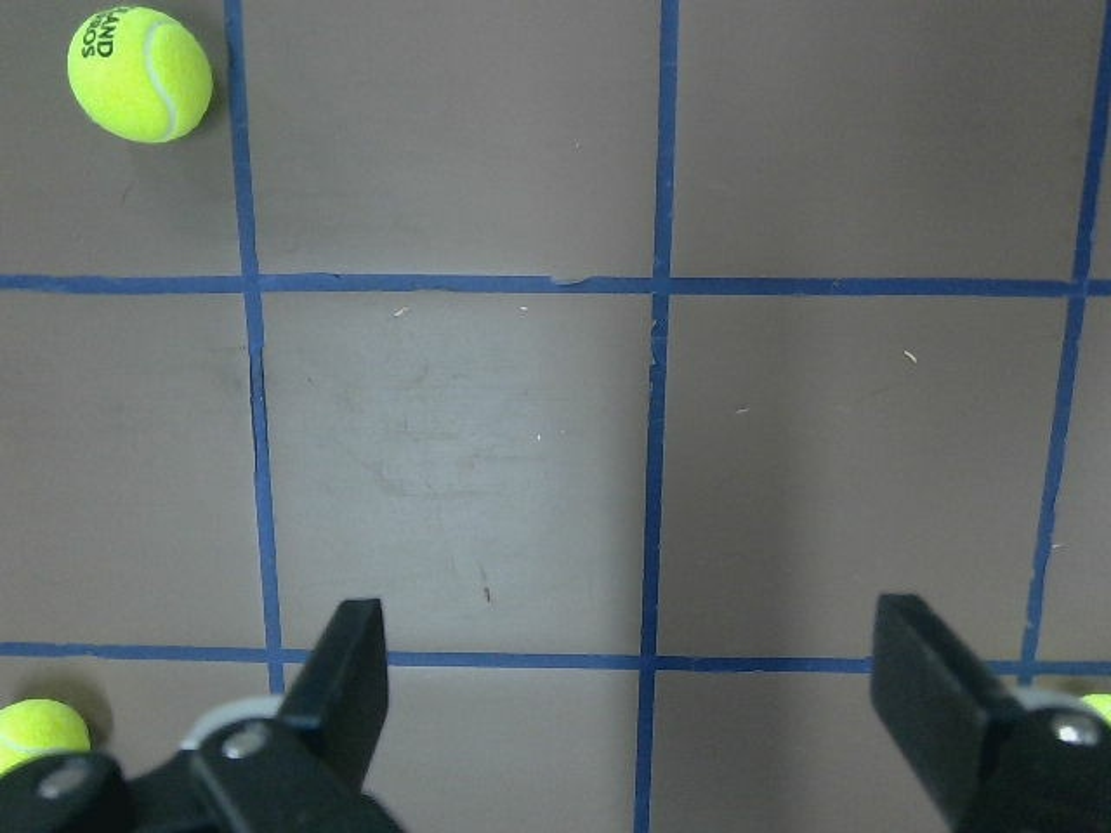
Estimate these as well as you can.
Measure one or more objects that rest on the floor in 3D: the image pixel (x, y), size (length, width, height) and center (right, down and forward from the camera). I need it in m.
1. yellow tennis ball: [139, 75], [0.063, 0.057, 0.063], [-0.211, -0.177, 0.431] m

